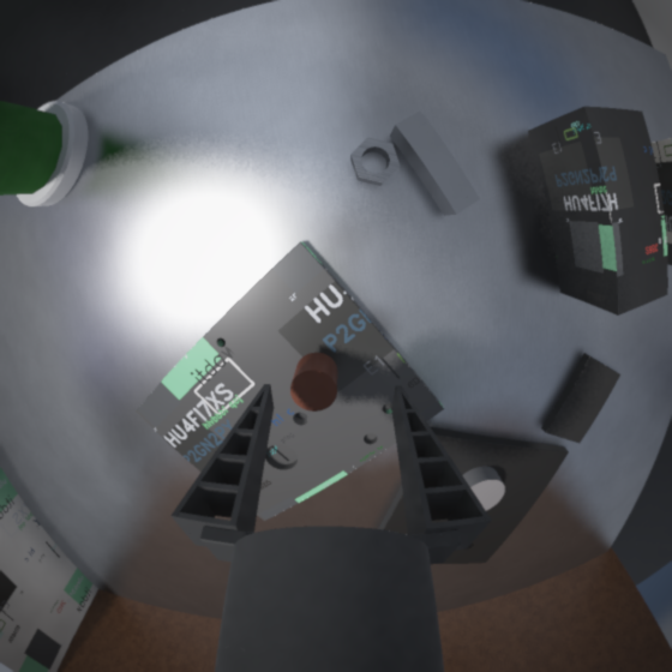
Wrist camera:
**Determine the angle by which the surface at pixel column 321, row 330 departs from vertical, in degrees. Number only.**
90

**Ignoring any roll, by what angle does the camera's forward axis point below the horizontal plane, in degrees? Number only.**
72

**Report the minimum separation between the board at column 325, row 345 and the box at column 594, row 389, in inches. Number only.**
4.2

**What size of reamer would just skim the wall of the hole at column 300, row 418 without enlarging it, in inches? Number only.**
0.4

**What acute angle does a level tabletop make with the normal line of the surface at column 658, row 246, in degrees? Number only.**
90

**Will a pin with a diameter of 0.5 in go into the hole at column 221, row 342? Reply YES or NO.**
NO

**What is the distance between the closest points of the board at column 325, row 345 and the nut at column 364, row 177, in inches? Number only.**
2.0

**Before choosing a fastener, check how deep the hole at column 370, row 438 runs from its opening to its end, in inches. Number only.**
0.2

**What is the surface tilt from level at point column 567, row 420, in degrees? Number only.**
0

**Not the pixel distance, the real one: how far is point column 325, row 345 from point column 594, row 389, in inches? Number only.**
9.3

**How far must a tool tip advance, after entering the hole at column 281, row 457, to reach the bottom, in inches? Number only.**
0.3

